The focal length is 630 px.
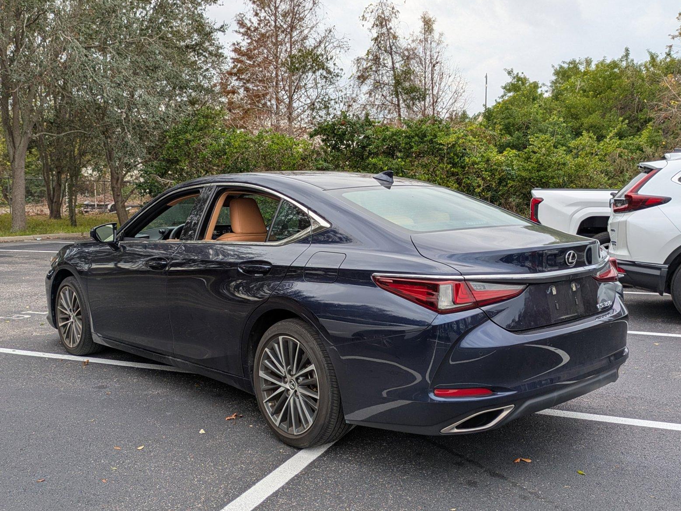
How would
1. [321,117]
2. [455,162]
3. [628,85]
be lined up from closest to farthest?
[455,162], [321,117], [628,85]

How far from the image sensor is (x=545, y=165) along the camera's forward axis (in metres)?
13.1

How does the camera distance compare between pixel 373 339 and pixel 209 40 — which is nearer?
pixel 373 339

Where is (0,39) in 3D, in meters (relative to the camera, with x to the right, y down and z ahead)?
(-10.88, -6.91, 20.32)

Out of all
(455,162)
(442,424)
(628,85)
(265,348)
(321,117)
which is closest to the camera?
(442,424)

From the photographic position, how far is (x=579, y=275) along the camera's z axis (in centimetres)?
342

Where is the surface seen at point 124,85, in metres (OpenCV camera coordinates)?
(-7.20, -5.66, 21.15)

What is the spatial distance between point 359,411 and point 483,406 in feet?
2.13

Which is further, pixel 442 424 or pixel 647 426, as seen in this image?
pixel 647 426

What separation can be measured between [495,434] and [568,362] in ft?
2.87

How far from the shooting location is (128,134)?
70.3 feet

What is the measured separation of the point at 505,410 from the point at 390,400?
0.56 m

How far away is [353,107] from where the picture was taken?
88.7 ft

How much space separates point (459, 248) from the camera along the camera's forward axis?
323cm

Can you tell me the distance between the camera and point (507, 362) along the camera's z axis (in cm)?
304

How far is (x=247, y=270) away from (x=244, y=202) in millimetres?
813

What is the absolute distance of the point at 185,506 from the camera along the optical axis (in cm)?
305

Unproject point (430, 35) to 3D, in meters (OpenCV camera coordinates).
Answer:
(3.95, -9.65, 27.87)

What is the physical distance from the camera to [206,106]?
2205cm

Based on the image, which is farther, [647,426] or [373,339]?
[647,426]

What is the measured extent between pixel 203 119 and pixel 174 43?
7.44m

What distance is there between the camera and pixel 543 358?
3160 mm

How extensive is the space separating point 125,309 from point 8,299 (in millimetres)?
4953
